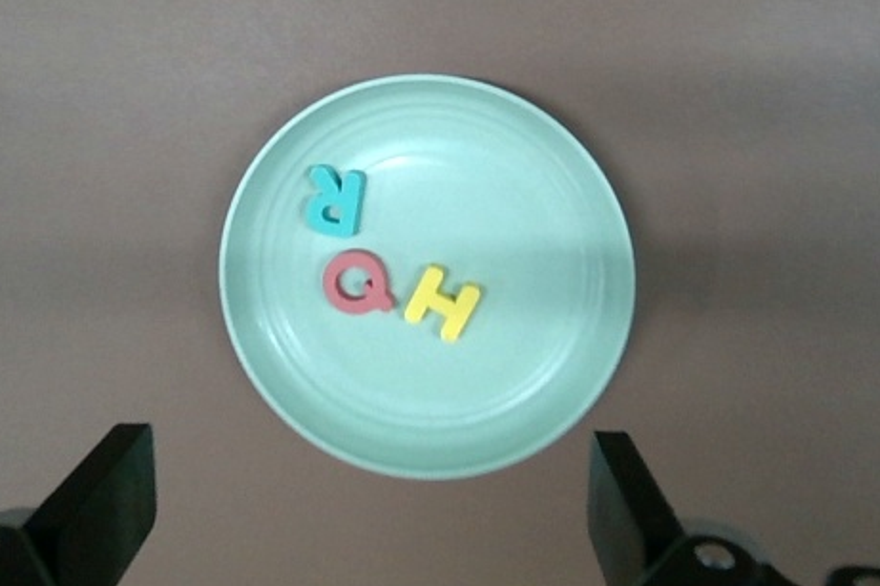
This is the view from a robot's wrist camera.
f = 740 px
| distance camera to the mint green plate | 36 centimetres. |
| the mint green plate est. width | 20 centimetres. |
